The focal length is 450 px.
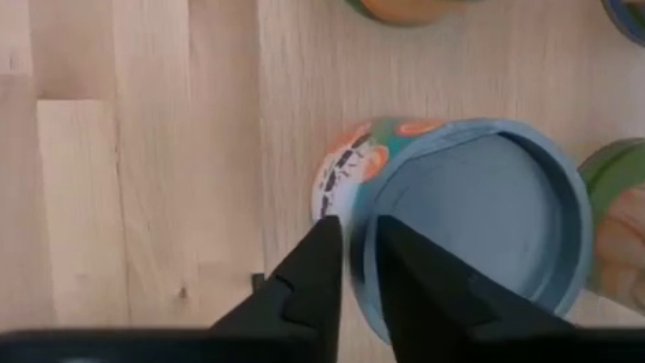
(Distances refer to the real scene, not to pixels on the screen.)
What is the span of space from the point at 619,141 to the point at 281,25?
141 mm

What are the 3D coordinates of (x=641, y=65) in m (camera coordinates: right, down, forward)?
(0.127, -0.047, 0.177)

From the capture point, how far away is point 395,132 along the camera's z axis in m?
0.12

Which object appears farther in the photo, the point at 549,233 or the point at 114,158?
the point at 114,158

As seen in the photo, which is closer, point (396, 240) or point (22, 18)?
point (396, 240)

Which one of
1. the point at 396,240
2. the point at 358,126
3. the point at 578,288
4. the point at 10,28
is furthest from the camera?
the point at 10,28

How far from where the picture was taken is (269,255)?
0.16 m

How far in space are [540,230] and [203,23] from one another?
23.3 centimetres

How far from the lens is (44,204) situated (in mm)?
275

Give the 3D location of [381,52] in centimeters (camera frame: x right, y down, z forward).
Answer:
(2.1, -4.5, 15.5)

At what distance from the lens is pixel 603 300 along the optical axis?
0.621 ft

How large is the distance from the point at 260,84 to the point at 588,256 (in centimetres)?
11.2

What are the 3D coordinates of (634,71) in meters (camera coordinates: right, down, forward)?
(0.124, -0.044, 0.177)

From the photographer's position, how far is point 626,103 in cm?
17.8

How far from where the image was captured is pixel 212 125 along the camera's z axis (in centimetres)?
28.8

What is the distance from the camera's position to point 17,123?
10.41 inches

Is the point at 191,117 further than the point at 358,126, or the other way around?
the point at 191,117

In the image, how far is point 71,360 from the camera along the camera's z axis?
0.03 m

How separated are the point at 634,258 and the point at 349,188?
104mm

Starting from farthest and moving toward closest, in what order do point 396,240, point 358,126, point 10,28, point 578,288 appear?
point 10,28, point 358,126, point 578,288, point 396,240

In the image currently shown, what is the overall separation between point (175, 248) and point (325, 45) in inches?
7.82

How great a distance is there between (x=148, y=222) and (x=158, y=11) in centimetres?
13.5

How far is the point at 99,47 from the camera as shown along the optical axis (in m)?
0.27
